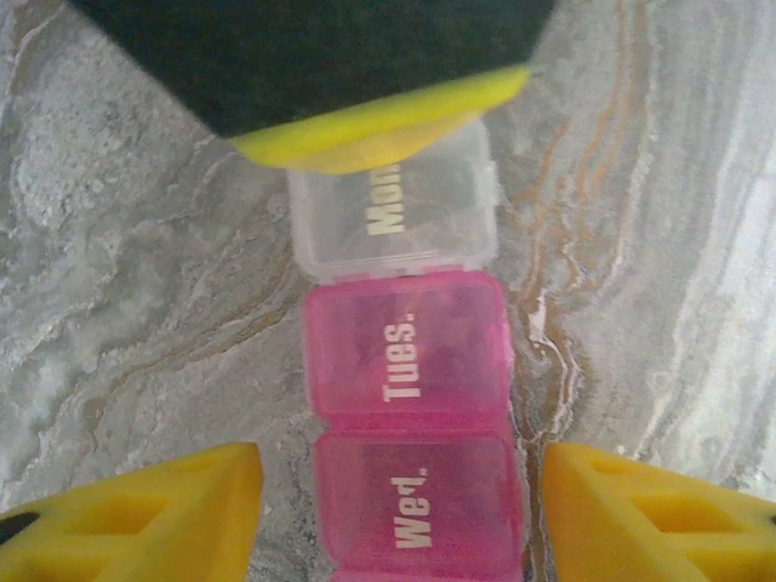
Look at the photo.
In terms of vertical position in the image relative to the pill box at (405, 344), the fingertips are further down.
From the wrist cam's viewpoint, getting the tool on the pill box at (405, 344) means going up.
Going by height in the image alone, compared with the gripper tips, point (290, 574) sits lower.
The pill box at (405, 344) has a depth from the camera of 9 centimetres.
